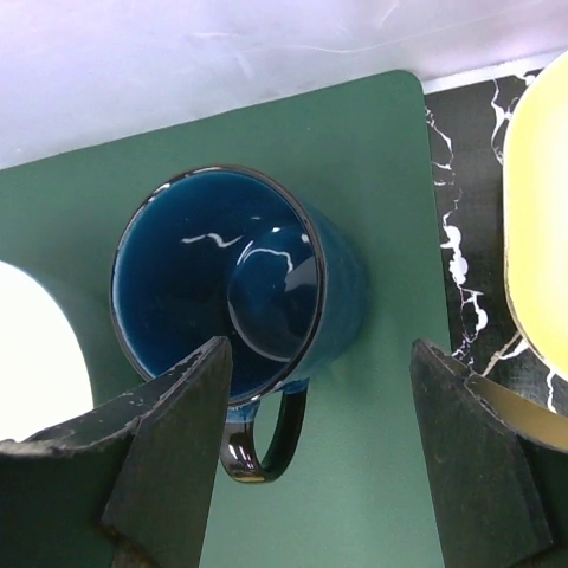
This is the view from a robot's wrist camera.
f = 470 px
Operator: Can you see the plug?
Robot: No.
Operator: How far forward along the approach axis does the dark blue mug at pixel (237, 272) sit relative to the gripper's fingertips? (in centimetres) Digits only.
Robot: 8.1
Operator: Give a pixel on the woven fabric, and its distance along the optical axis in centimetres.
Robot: Not in this picture.
